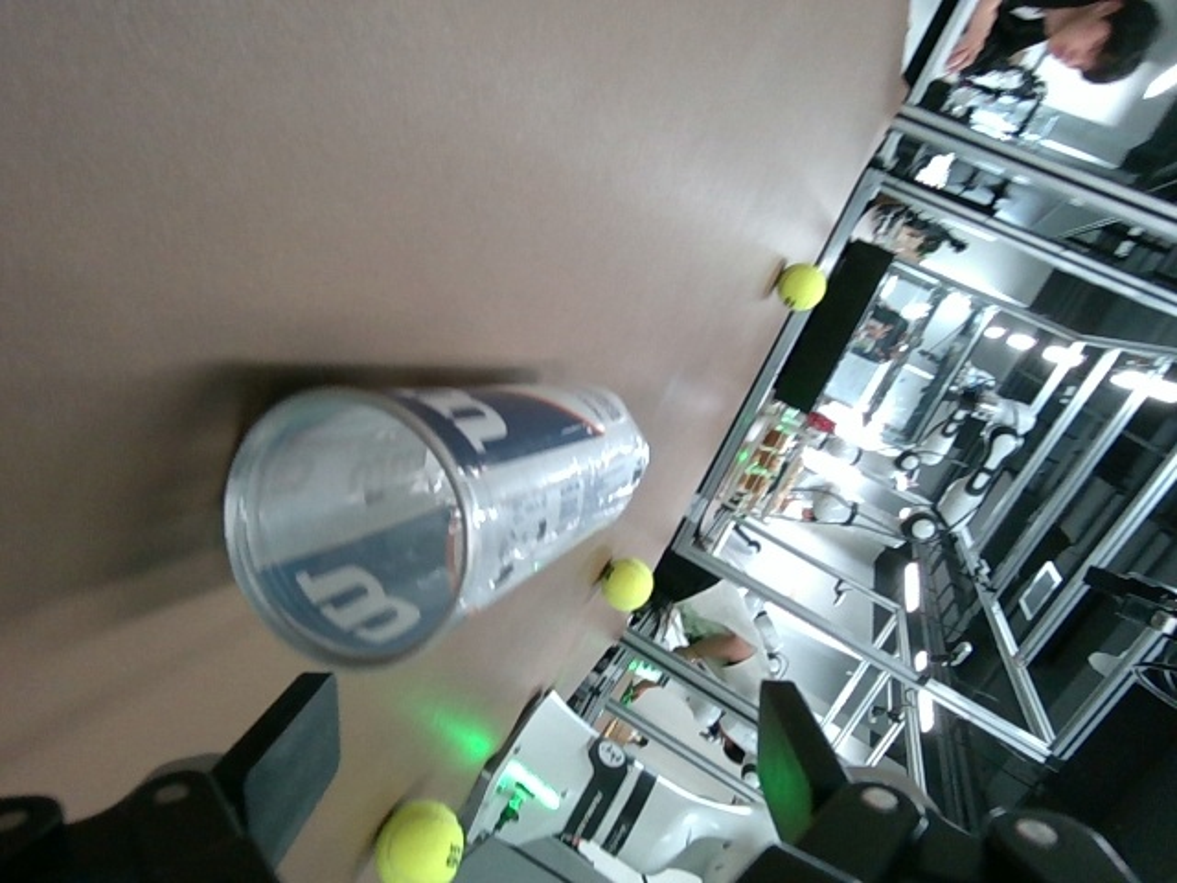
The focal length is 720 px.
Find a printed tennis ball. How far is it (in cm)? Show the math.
Pixel: (418, 841)
Edge pixels: (377, 841), (464, 841)
Size in pixels = 464 − 377 = 87 px
True size ≈ 6.6 cm
Depth = focal length × true size / size in pixels = 720 × 6.6 / 87 = 54.6 cm
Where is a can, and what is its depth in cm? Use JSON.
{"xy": [387, 514], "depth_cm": 20.5}
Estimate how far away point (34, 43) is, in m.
0.11
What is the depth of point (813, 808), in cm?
11.3
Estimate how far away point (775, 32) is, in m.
0.44
